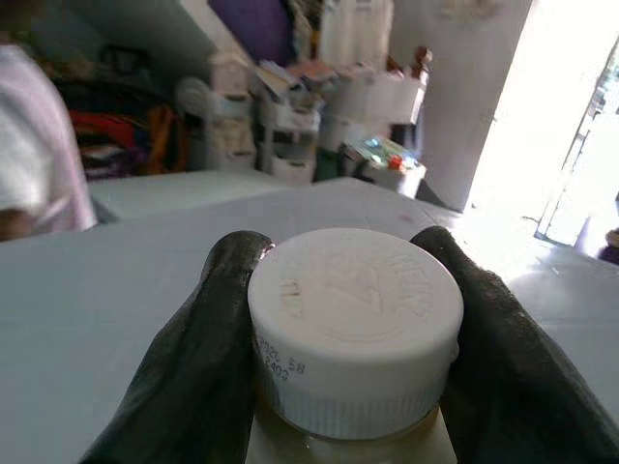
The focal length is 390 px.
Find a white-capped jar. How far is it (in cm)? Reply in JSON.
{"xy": [354, 328], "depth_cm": 5.9}
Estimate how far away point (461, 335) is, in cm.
6.6
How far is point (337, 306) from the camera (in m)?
0.063
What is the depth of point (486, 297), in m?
0.066
